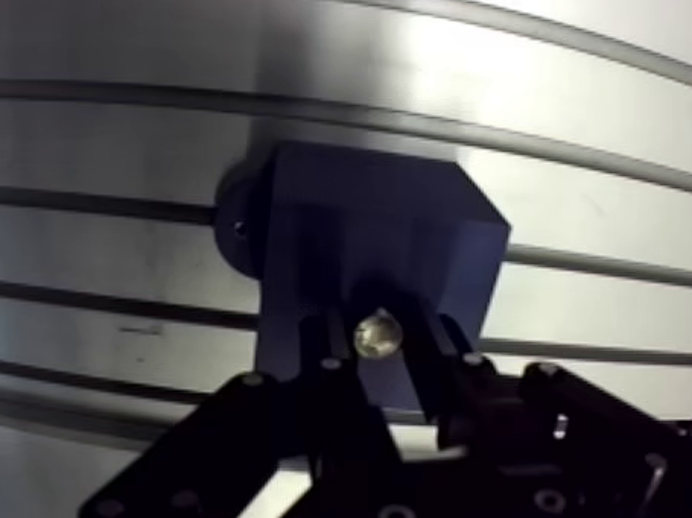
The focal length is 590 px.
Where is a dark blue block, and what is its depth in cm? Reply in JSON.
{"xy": [385, 221], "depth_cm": 16.9}
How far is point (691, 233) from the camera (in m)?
0.237
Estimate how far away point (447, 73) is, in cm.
21.4
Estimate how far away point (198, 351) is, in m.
0.277
